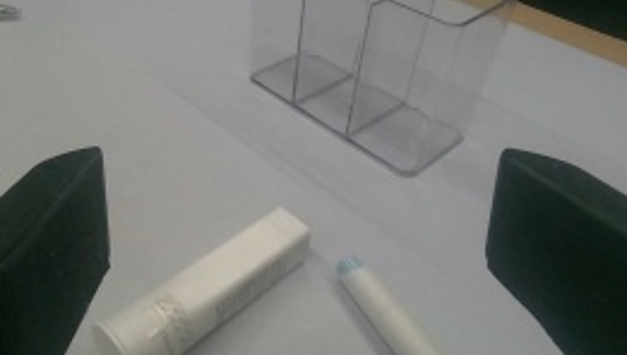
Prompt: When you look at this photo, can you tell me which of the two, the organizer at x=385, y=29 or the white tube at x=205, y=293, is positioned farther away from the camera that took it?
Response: the organizer

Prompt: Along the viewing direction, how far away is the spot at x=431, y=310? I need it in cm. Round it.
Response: roughly 22 centimetres

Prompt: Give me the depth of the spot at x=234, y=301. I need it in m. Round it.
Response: roughly 0.19 metres

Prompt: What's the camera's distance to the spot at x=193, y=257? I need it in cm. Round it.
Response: roughly 22 centimetres

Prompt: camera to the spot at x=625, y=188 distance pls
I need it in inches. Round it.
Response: roughly 12 inches

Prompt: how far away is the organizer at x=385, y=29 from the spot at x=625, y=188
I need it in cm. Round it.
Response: roughly 16 centimetres

